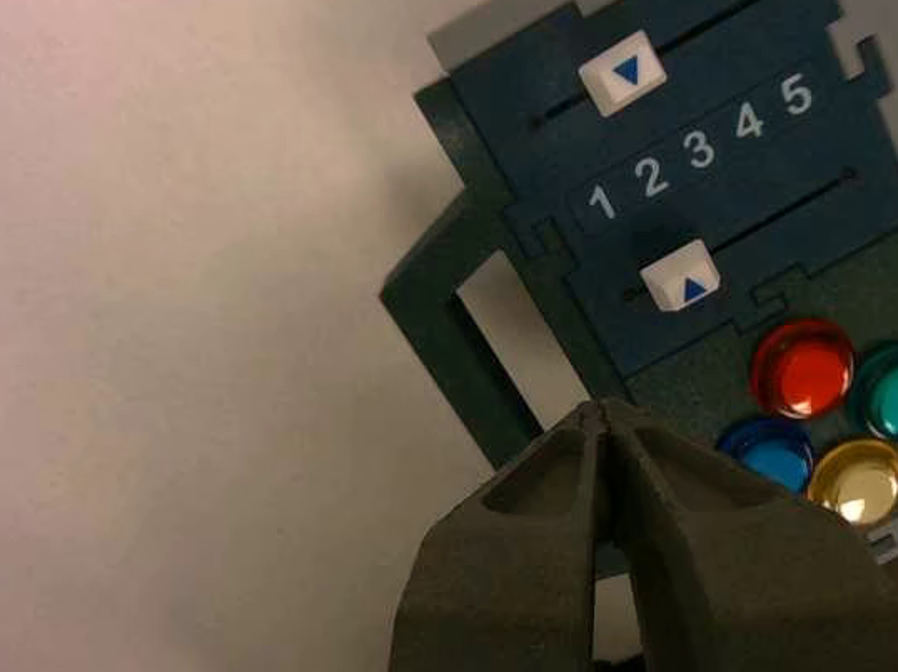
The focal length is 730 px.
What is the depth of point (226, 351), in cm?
28.9
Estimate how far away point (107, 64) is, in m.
0.253
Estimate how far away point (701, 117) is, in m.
0.193
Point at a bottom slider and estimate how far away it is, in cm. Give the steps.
Location: (680, 277)
Endpoints: (651, 295), (713, 260)
Size in pixels = √((713 - 651)² + (295 - 260)²) = 71 px
True size ≈ 1.9 cm
Distance from the camera = focal length · true size / size in pixels = 730 · 1.9 / 71 = 19.5 cm
